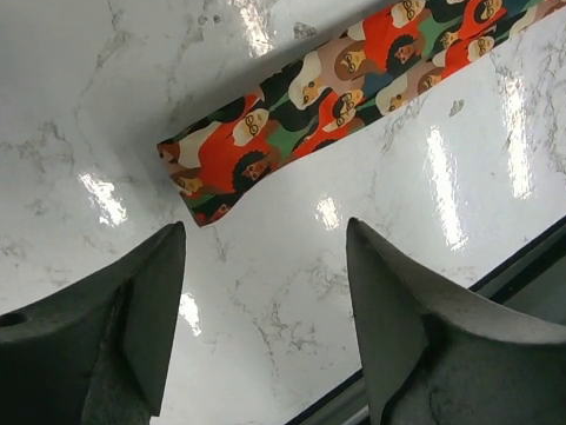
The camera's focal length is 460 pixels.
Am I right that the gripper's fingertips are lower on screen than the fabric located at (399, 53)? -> yes
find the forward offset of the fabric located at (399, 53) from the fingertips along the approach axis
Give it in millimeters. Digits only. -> 87
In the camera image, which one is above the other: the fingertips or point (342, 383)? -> the fingertips
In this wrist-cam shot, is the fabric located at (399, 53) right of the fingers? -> yes
